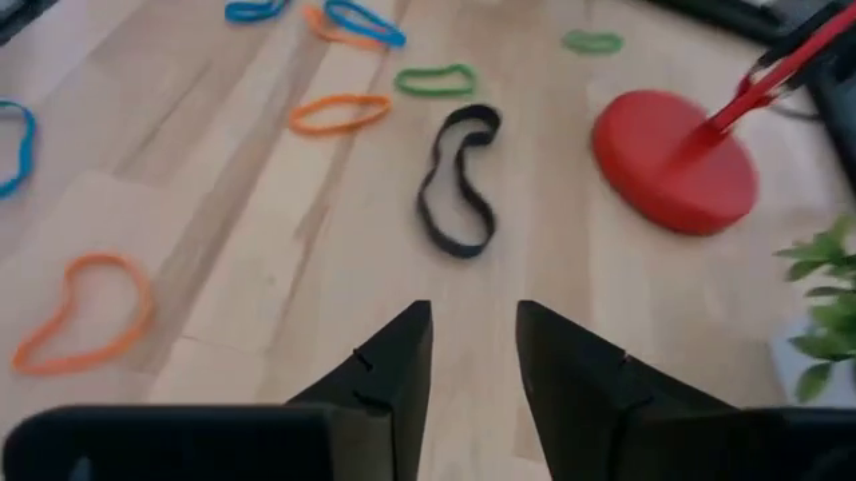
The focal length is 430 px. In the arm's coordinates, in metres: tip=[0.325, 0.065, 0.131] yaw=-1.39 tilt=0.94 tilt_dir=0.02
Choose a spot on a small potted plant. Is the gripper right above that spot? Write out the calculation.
Small potted plant: pixel (816, 348)
Where the gripper would land: (390, 418)
Error right in the image: about 0.224 m
Error up in the image: about 0.035 m
Image right, in the arm's axes = (cos(yaw), sin(yaw)) = (cos(-1.39), sin(-1.39)) = (0.180, -0.984)
Image up, in the arm's axes = (-sin(yaw), cos(yaw)) = (0.984, 0.180)
Move = error right * image right + error up * image up = 0.224 * (0.180, -0.984) + 0.035 * (0.984, 0.180) = (0.075, -0.214) m
Goal = tip + move = (0.325, 0.065) + (0.075, -0.214) = (0.400, -0.149) m
Distance to move = sqrt(0.075^2 + (-0.214)^2) = 0.227 m
Lined up (within 0.02 m)? 0.227 >= 0.02, so no
